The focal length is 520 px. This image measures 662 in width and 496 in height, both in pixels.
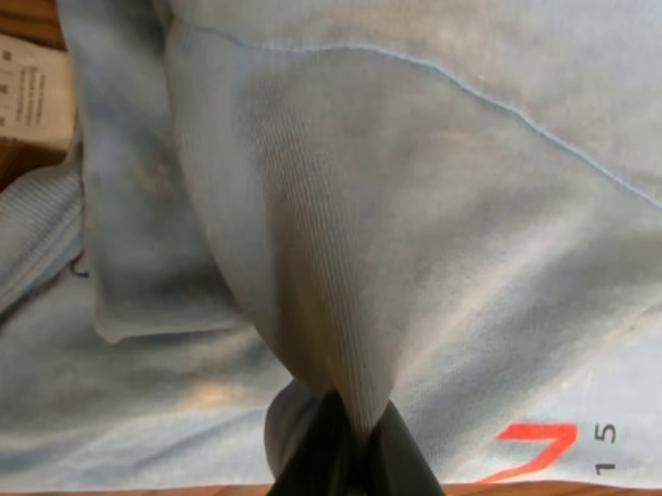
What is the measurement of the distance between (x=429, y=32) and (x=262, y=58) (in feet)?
0.168

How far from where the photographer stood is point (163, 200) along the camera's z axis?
15.2 centimetres

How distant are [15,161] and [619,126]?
0.197m

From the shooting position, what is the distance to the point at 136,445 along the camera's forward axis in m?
0.196

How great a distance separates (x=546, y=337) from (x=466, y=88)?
0.318 ft

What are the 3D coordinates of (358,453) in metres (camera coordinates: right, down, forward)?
(0.004, 0.031, 0.078)

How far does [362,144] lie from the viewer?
0.161 metres

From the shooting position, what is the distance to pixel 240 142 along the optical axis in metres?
0.149

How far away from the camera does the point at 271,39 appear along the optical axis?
0.144 metres

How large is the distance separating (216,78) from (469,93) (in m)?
0.080

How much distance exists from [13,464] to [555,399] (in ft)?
0.693

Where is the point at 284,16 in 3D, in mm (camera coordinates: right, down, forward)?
(-13, -64, 142)

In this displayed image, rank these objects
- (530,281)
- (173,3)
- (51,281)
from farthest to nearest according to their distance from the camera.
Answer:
(530,281) > (51,281) > (173,3)

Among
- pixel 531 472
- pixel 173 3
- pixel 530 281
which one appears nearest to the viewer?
pixel 173 3

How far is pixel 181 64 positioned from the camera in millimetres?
142

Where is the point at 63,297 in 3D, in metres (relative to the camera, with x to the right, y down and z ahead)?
(-0.079, 0.015, 0.158)

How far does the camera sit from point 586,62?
6.62 inches

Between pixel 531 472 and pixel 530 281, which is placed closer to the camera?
pixel 530 281

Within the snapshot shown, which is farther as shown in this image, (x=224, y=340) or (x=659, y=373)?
(x=659, y=373)

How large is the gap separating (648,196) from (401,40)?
0.121m

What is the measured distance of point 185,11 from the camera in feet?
0.449

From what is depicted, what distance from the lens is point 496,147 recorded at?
17.3cm

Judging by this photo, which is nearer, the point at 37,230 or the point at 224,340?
the point at 37,230
